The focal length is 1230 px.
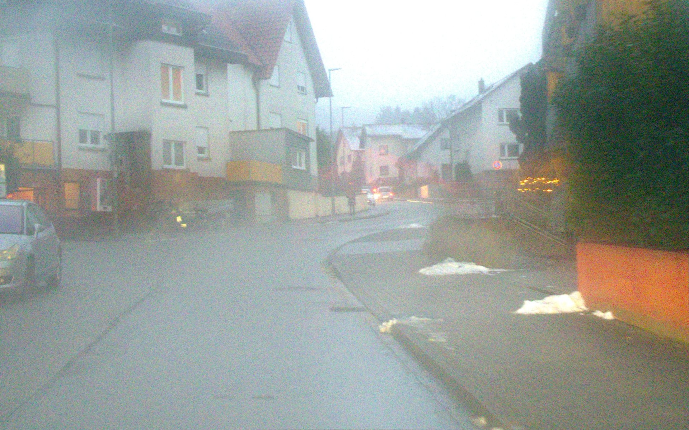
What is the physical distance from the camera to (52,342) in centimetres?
1280

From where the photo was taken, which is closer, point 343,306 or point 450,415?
point 450,415

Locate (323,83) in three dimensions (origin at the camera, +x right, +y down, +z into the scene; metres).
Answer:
(-1.16, -7.62, 73.99)

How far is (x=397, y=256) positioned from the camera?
86.8ft

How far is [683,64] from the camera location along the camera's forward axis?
10.6m

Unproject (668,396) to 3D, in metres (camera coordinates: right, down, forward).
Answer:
(2.23, 1.26, 8.40)

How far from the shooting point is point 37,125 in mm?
46963

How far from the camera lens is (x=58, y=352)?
1198 centimetres

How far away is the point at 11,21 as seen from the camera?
47594 mm

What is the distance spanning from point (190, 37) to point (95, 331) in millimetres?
37671

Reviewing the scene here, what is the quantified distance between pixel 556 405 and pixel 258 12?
6409 cm

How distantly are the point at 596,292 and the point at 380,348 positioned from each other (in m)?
2.92

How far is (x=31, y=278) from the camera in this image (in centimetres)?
1733

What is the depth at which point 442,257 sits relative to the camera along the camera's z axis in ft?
84.4

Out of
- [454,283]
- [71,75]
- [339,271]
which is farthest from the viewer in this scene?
[71,75]

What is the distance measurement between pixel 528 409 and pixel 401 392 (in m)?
1.61

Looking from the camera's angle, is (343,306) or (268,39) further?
(268,39)

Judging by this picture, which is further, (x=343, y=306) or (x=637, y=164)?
(x=343, y=306)

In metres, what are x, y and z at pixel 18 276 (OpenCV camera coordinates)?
(-4.52, 0.92, 17.19)

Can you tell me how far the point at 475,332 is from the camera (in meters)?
12.7

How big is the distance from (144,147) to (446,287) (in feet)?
105

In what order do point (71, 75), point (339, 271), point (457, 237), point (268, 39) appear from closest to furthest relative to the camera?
point (339, 271) → point (457, 237) → point (71, 75) → point (268, 39)

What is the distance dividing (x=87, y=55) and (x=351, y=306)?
32.8 metres
